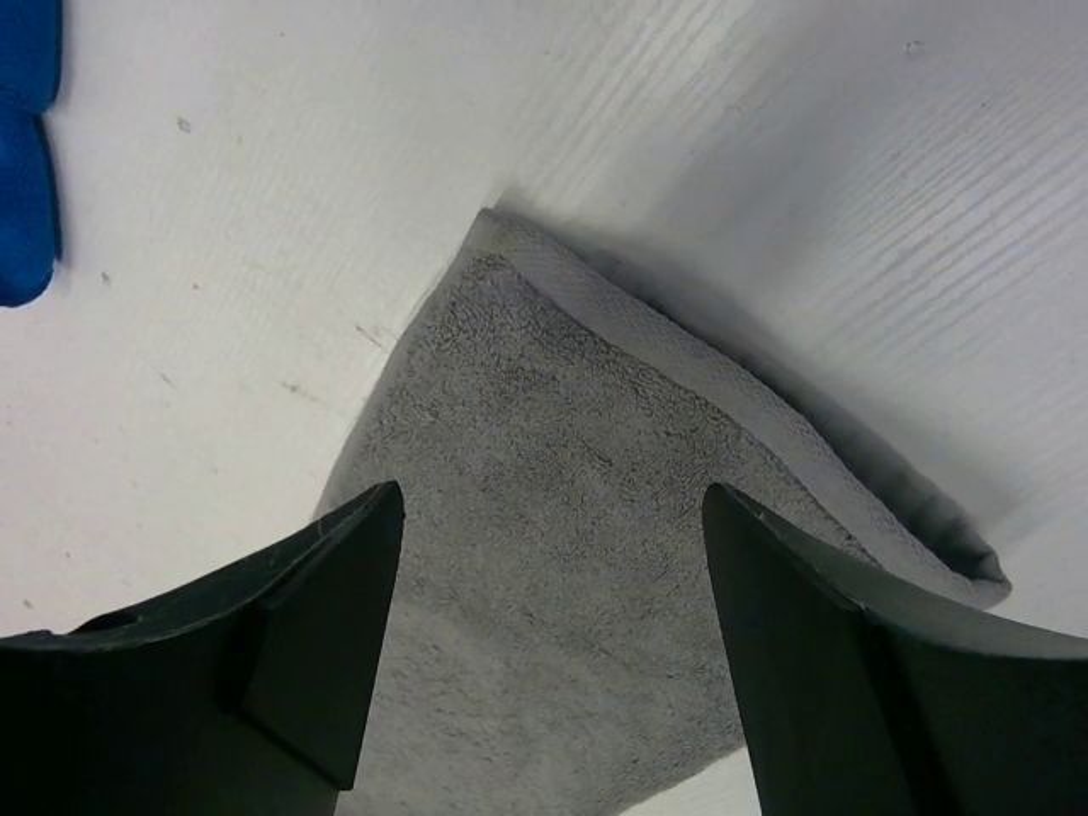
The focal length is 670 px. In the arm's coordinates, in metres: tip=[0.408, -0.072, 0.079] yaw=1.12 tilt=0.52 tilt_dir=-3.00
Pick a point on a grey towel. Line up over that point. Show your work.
Grey towel: at (553, 425)
Where the gripper would land: (618, 386)
Error right in the picture ≈ -0.022 m
Error up in the picture ≈ -0.017 m
Picture right, in the arm's axes = (cos(yaw), sin(yaw)) = (cos(1.12), sin(1.12)) = (0.436, 0.900)
Picture up, in the arm's axes = (-sin(yaw), cos(yaw)) = (-0.900, 0.436)
Move = error right · picture right + error up · picture up = -0.022 · (0.436, 0.900) + (-0.017) · (-0.900, 0.436) = (0.006, -0.027) m
New position = tip + move = (0.408, -0.072) + (0.006, -0.027) = (0.414, -0.099) m
Length of the move = √(0.006² + (-0.027)²) = 0.028 m
Lined up before the move (within 0.02 m)? 0.028 ≥ 0.02, so no
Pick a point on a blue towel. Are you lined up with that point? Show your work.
Blue towel: at (31, 196)
Where the gripper would land: (618, 386)
Error right in the picture ≈ -0.201 m
Error up in the picture ≈ 0.052 m
Picture right, in the arm's axes = (cos(yaw), sin(yaw)) = (cos(1.12), sin(1.12)) = (0.436, 0.900)
Picture up, in the arm's axes = (-sin(yaw), cos(yaw)) = (-0.900, 0.436)
Move = error right · picture right + error up · picture up = -0.201 · (0.436, 0.900) + 0.052 · (-0.900, 0.436) = (-0.134, -0.158) m
New position = tip + move = (0.408, -0.072) + (-0.134, -0.158) = (0.274, -0.230) m
Length of the move = √((-0.134)² + (-0.158)²) = 0.207 m
Lined up (within 0.02 m)? 0.207 ≥ 0.02, so no
